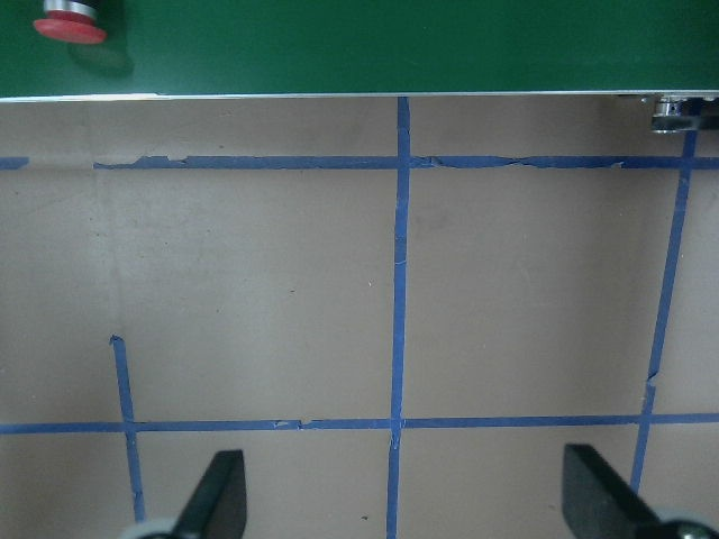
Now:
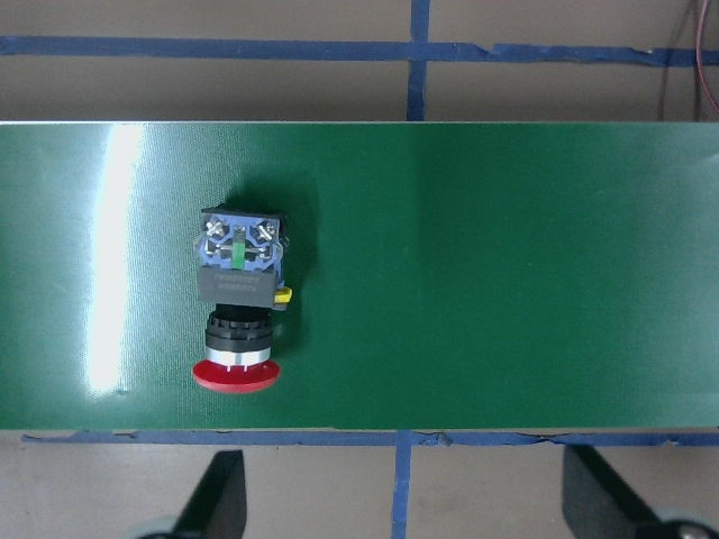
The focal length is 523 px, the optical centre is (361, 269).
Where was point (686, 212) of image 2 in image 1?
out of view
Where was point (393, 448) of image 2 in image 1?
[395, 171]
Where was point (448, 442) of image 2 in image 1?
[439, 165]
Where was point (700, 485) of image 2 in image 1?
[644, 203]
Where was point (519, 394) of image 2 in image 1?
[491, 61]
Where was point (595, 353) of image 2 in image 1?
[549, 27]
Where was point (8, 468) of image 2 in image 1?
[80, 194]
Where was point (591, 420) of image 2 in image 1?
[547, 82]
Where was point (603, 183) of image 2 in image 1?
out of view
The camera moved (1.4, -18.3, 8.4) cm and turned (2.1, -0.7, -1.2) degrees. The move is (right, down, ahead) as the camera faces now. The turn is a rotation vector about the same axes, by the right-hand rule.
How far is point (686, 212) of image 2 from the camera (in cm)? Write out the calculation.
Match in image 1: out of view, so can't triangulate
Depth by eye ≈ 24.4 cm
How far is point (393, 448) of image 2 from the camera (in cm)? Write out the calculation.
Match in image 1: (395, 171)
Lens distortion: small
Without the rotation = (395, 171) rotated by (-2.1, 0.7, 1.2) degrees = (403, 191)
Parallax in y = 191 − 448 = -257 px
Pixels from centre = 191 − 269 = -78 px
Depth = (focal length × move down − pixels from centre × move ahead) ÷ parallax = (523 × (-18.3) − (-78) × 8.4) ÷ (-257) = (-9570.9 − (-655.2)) ÷ (-257) = -8915.7 ÷ (-257) = 34.7 cm
